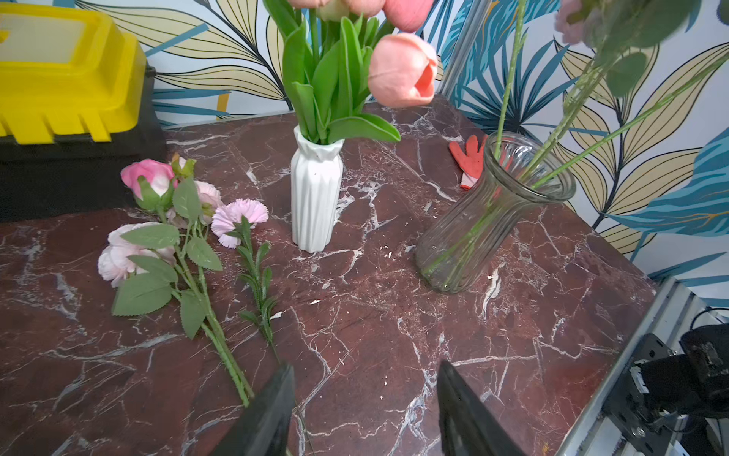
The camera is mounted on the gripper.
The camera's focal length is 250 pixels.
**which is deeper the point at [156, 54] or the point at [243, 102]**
The point at [243, 102]

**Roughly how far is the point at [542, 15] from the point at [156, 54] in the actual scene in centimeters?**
Approximately 82.5 cm

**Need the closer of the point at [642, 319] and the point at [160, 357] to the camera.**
The point at [160, 357]

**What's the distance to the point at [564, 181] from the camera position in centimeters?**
Approximately 27.1 cm

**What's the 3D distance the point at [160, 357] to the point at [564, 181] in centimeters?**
Approximately 47.4 cm

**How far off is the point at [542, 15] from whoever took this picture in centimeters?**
Approximately 61.2 cm

